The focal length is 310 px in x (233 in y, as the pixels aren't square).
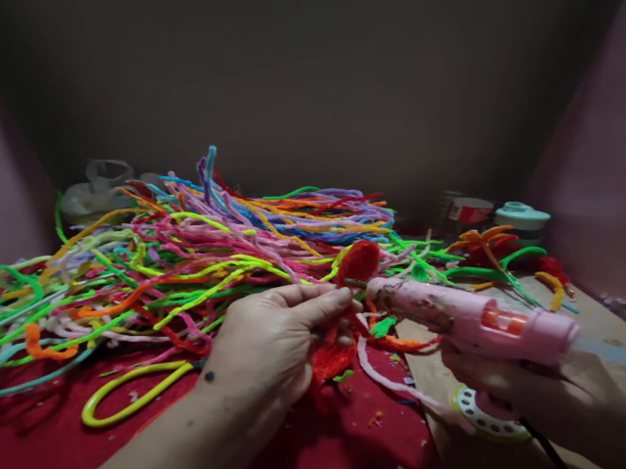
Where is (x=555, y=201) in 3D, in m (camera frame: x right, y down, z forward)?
(0.340, -0.059, 0.441)

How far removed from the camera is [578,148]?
0.428m

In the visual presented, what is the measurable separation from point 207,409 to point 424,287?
0.135 meters

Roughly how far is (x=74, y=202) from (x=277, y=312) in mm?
457

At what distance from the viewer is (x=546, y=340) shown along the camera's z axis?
0.122m

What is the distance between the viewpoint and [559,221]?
0.427 metres

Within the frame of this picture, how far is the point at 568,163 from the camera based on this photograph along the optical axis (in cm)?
43.7

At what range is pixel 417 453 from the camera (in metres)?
0.190

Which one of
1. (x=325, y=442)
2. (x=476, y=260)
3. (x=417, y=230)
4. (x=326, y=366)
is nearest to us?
(x=325, y=442)

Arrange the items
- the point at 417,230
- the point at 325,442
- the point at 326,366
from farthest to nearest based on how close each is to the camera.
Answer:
1. the point at 417,230
2. the point at 326,366
3. the point at 325,442

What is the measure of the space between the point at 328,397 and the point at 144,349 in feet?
0.617

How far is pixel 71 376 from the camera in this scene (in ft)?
0.844

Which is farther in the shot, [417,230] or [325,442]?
[417,230]

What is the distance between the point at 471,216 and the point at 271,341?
41.2 cm

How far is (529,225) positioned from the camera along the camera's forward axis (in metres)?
0.433

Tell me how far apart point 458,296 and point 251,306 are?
12.0cm

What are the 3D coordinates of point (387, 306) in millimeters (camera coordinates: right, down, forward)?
(44, 57, 176)

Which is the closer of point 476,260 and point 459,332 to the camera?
point 459,332

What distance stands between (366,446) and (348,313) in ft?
0.419

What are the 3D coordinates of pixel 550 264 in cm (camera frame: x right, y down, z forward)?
(32.5, 5.6, 41.6)

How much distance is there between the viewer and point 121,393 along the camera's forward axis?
0.786 feet

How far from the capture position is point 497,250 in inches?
16.89
